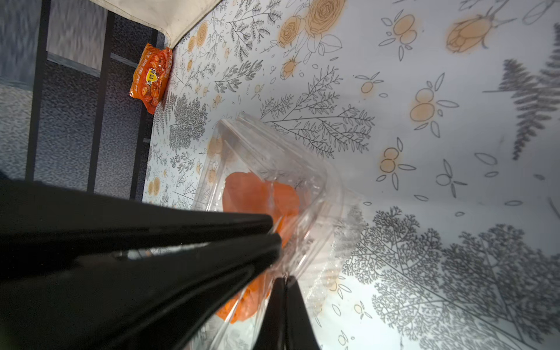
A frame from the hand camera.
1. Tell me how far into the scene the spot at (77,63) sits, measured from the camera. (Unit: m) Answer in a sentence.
From the viewpoint of this photo, the spot at (77,63) is 0.422 m away.
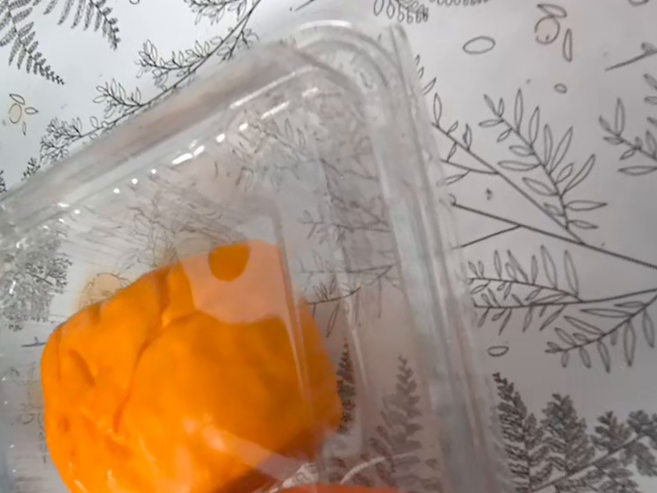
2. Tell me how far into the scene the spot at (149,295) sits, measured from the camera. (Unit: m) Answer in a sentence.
From the viewpoint of this photo, the spot at (149,295) is 0.146 m away.
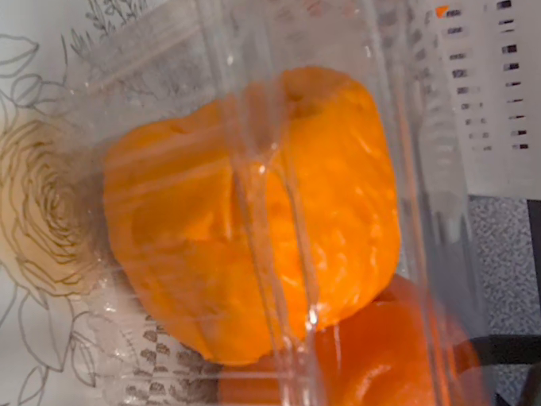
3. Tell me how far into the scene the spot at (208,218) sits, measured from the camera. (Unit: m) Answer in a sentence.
From the viewpoint of this photo, the spot at (208,218) is 0.103 m away.
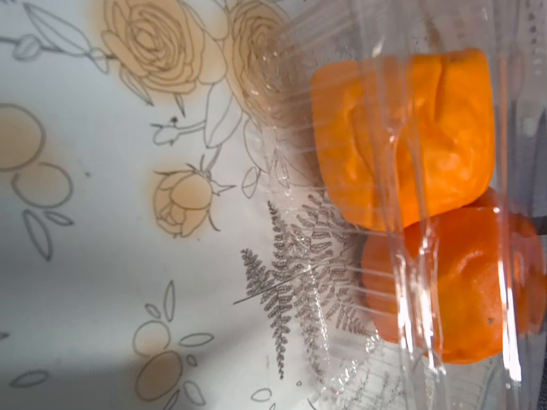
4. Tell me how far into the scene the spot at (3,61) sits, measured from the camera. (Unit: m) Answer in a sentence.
From the viewpoint of this photo, the spot at (3,61) is 0.075 m away.
